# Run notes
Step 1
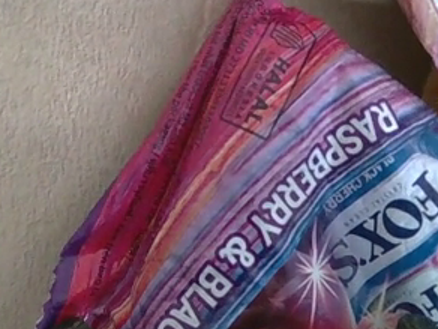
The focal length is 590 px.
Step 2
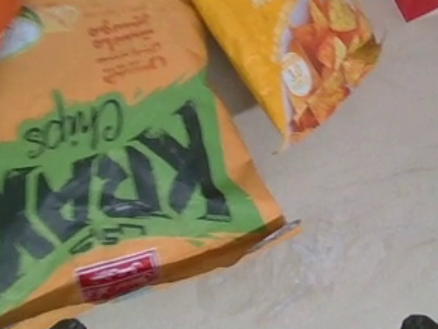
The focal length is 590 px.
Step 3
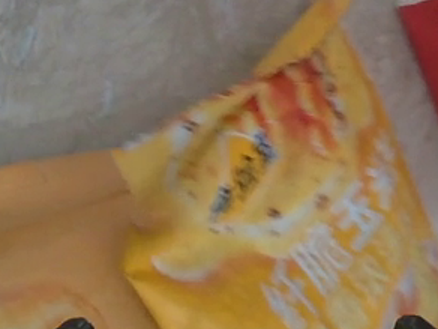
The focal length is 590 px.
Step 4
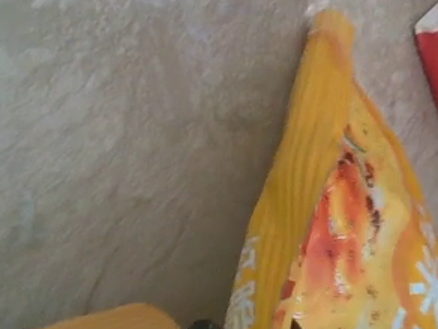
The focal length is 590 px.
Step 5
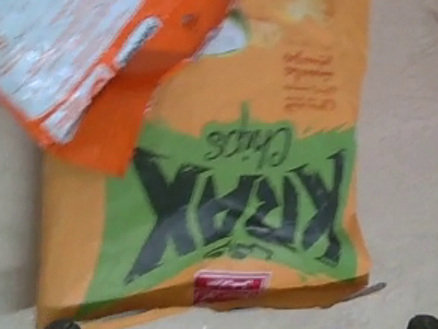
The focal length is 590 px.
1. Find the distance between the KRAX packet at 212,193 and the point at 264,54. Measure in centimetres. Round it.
approximately 6 cm
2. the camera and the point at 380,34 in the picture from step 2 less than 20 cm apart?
no
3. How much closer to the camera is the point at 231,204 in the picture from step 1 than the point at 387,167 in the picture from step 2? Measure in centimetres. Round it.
26 cm
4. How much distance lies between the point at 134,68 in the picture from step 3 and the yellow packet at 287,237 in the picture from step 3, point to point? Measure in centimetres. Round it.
approximately 7 cm
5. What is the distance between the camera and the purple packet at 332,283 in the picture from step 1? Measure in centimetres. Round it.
approximately 9 cm
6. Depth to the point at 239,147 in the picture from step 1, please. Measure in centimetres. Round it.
approximately 9 cm
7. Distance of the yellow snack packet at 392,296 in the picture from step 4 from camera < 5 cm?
no
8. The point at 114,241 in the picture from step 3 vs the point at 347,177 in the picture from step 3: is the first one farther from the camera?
no
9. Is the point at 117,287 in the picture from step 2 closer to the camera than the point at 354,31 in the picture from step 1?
no
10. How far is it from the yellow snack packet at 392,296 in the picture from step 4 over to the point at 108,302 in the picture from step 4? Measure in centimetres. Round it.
approximately 6 cm
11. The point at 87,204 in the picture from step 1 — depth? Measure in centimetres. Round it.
approximately 10 cm
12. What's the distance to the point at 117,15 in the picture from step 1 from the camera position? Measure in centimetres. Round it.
approximately 10 cm
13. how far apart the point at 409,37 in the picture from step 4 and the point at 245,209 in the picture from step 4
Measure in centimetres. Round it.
approximately 9 cm
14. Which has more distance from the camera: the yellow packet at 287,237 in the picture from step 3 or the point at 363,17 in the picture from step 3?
the point at 363,17 in the picture from step 3
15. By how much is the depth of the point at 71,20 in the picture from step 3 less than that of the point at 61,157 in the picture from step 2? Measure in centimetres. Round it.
6 cm
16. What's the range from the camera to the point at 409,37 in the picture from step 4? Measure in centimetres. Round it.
approximately 19 cm
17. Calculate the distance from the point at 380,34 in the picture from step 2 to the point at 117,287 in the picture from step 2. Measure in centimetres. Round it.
approximately 23 cm
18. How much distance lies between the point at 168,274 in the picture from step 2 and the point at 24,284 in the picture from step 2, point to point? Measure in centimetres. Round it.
approximately 6 cm
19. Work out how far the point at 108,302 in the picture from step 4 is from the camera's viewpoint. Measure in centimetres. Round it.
approximately 12 cm
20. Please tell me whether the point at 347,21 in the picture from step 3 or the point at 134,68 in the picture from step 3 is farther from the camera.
the point at 347,21 in the picture from step 3
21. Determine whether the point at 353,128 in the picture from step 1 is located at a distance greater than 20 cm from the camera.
no
